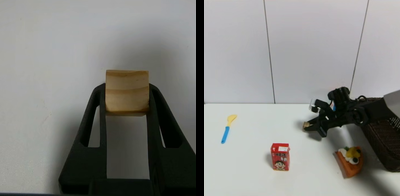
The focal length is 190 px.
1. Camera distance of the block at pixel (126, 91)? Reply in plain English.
Roughly 118 millimetres from the viewpoint.
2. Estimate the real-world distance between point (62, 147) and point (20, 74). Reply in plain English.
Roughly 69 millimetres in a straight line.
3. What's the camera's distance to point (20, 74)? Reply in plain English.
Approximately 155 millimetres.
